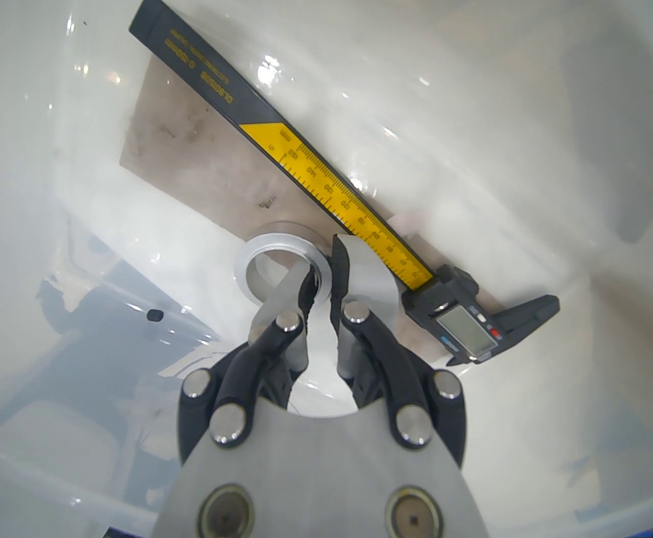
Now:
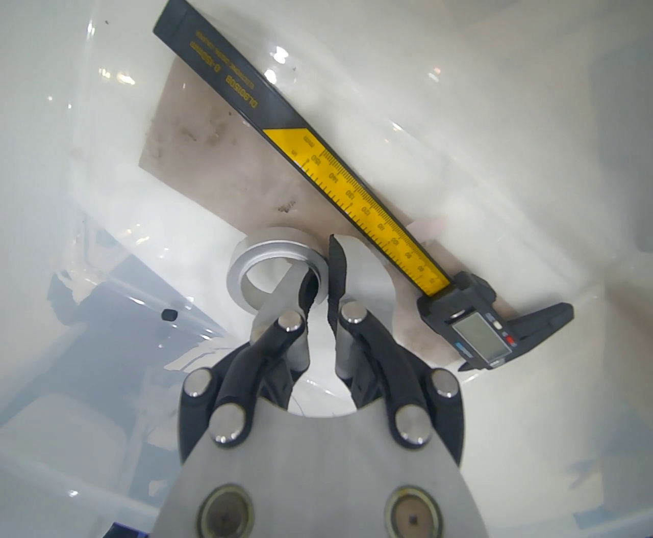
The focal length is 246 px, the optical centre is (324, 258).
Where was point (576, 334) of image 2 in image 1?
[564, 327]
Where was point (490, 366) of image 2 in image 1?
[477, 359]
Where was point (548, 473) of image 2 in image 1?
[543, 467]
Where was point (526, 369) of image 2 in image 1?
[515, 363]
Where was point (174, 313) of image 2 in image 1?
[160, 313]
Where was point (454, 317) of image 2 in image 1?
[437, 310]
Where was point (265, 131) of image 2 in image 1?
[241, 126]
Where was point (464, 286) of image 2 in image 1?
[446, 278]
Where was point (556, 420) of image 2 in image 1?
[548, 414]
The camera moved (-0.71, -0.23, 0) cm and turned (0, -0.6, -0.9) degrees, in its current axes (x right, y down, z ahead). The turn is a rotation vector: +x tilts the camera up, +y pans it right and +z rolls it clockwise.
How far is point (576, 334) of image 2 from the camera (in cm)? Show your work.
Same point in image 1: (564, 327)
Lens distortion: too large to triangulate
Depth by eye ≈ 14.3 cm
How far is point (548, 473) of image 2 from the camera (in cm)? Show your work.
Same point in image 1: (543, 467)
Lens distortion: too large to triangulate
Depth by eye ≈ 26.5 cm
